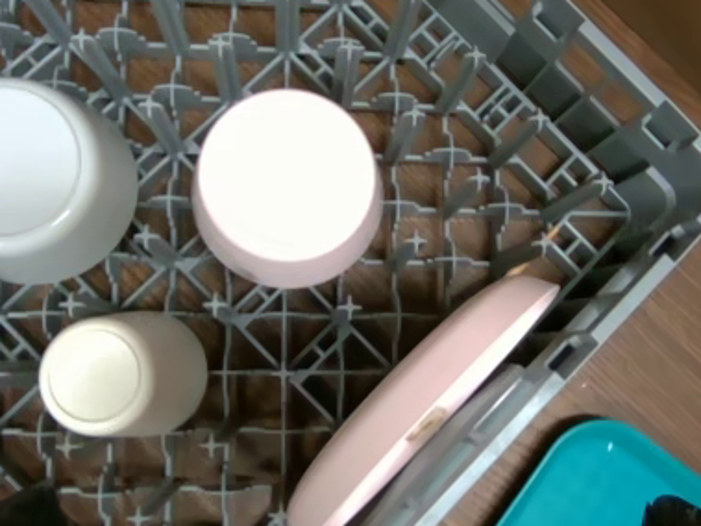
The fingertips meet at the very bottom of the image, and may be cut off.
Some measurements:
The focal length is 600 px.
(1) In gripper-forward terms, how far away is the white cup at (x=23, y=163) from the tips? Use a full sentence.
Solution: To be level with the white cup at (x=23, y=163), the gripper must still advance 24.4 cm.
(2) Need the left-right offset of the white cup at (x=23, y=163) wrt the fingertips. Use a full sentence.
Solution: The lateral shift required before the jaws line up with the white cup at (x=23, y=163) is 17.5 cm left.
